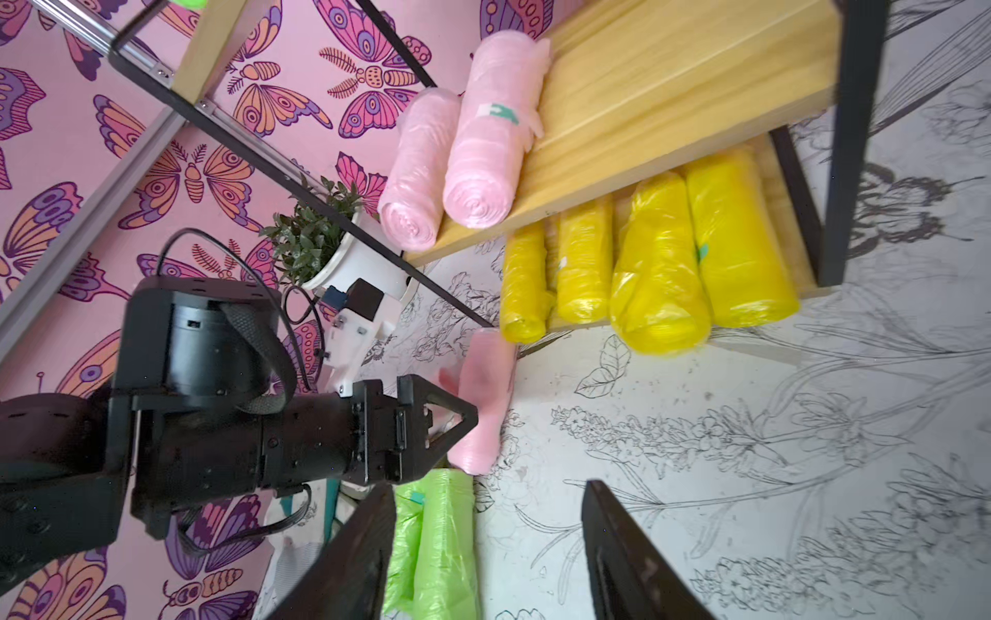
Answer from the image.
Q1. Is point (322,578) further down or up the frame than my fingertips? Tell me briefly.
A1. In the frame, point (322,578) appears further down.

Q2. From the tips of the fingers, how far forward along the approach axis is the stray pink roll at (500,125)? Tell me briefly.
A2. Approx. 18 cm.

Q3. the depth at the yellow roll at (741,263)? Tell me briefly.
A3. Looks like 25 cm.

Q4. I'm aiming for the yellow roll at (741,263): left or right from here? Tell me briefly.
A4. Right, as far as I can tell.

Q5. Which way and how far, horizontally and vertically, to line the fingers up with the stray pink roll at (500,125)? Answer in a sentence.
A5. Translate 1 cm to the right and 8 cm up.

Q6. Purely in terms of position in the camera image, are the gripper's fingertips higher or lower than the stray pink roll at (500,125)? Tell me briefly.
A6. In the camera image, the gripper's fingertips appear lower than the stray pink roll at (500,125).

